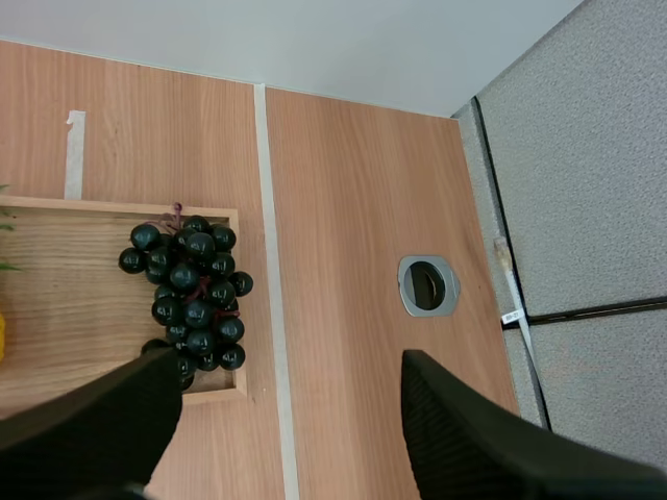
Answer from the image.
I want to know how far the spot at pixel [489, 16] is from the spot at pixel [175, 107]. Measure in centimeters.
31.1
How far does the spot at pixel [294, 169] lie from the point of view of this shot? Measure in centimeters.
42.4
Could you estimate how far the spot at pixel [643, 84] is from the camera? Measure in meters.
0.335
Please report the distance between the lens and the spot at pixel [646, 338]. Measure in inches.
13.4
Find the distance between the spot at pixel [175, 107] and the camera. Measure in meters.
0.389
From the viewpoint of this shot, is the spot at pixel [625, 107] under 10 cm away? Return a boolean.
false
